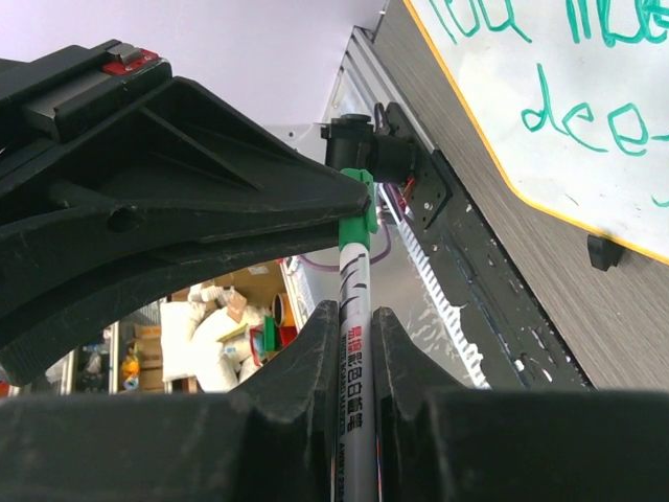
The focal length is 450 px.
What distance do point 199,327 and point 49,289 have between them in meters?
3.542

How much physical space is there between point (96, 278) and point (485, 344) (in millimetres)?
422

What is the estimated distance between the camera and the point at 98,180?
5.51 inches

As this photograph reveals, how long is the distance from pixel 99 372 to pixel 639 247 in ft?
13.614

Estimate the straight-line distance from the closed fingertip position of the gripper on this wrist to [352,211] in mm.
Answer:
36

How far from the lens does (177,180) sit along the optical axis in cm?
14.9

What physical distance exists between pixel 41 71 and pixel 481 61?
0.820 feet

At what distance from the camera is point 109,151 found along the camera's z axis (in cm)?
14.1

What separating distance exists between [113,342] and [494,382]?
394.8 centimetres

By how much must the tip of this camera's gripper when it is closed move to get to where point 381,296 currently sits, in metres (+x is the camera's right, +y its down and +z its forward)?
(0.065, 0.050, 0.542)

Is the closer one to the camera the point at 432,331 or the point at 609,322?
the point at 609,322

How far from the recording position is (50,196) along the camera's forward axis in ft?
0.411

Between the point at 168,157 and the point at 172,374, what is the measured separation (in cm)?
372.8

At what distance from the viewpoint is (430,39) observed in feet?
1.059

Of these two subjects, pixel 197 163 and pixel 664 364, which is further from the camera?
pixel 664 364

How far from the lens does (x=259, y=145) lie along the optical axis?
170 mm

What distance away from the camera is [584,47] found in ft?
0.688

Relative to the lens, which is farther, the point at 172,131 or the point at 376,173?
the point at 376,173

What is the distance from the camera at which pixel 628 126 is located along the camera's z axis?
0.735 feet

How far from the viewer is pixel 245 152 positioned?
0.168 meters

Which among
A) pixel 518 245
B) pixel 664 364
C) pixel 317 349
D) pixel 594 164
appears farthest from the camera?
pixel 518 245

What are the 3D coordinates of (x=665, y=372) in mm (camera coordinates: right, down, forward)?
(241, 89, 309)

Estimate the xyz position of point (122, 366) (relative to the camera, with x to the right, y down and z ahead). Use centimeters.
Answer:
(-170.6, 93.8, 376.4)

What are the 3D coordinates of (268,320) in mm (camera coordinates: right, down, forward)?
(-462, 494, 3247)

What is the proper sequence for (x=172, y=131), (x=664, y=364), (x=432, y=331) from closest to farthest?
(x=172, y=131)
(x=664, y=364)
(x=432, y=331)

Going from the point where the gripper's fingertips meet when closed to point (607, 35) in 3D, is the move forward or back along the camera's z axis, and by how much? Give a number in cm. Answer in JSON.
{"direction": "forward", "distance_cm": 4.5}

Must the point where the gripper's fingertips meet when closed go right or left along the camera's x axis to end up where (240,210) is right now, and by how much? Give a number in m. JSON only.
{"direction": "left", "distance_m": 0.037}
